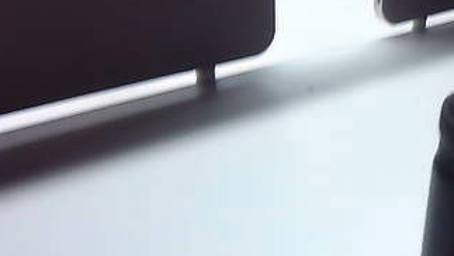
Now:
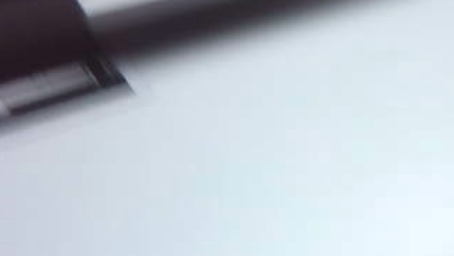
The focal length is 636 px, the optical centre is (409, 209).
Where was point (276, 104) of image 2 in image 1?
[121, 226]
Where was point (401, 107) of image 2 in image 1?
[248, 218]
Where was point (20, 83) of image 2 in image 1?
out of view
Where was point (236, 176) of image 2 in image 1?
out of view
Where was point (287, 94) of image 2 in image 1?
[134, 216]
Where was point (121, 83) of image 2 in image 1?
out of view
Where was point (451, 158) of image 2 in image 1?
out of view
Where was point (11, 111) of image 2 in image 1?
out of view
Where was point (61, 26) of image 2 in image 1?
out of view
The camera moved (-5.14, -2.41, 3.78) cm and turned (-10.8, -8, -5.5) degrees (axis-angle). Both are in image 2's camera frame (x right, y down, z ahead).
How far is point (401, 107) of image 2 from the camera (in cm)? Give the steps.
In image 1: (248, 218)
Lens distortion: small
Without the rotation = (248, 218) rotated by (10.8, 8, 5.5) degrees = (344, 87)
Parallax in x = 344 - 401 = -57 px
Pixels from centre = 344 - 409 = -65 px
Depth = (focal length * move right - pixels from centre * move ahead) / parallax = (636 * (-5.14) - (-65) * 3.78) / (-57) = (-3269.04 - (-245.7)) / (-57) = -3023.34 / (-57) = 53.0 cm
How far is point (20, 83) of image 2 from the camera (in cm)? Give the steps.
In image 1: out of view, so can't triangulate
Estimated depth ≈ 51.8 cm
